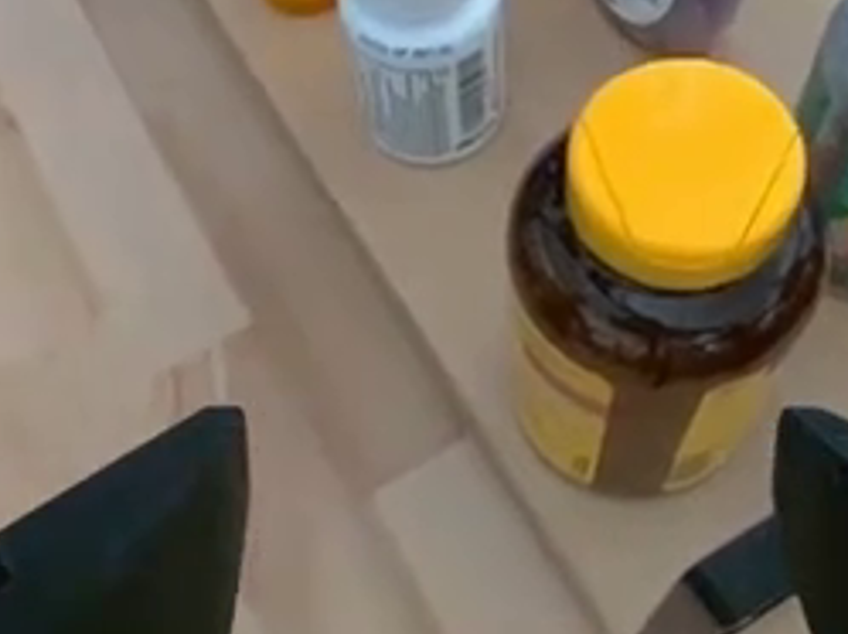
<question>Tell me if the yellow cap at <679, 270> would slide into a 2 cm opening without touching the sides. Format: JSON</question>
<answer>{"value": false}</answer>
